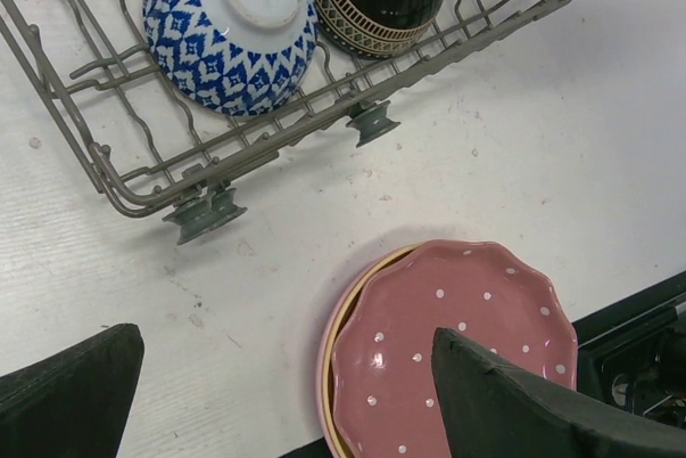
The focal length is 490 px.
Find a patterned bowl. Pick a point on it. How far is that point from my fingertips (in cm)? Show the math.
Where the fingertips would meet: at (285, 335), depth ≈ 14.9 cm
Patterned bowl: at (232, 46), depth ≈ 28.4 cm
Ahead = object depth − fingertip depth = 28.4 − 14.9 = 13.5 cm
Right of the fingertips ≈ -3.5 cm
Down from the fingertips ≈ -15.2 cm
Straight-line distance = √(ahead² + right² + down²) = √(13.5² + (-3.5)² + (-15.2)²) = 20.6 cm
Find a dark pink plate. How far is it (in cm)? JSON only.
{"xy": [460, 285], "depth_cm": 36.3}
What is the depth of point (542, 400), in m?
0.09
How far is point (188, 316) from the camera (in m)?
0.32
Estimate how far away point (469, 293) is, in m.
0.36
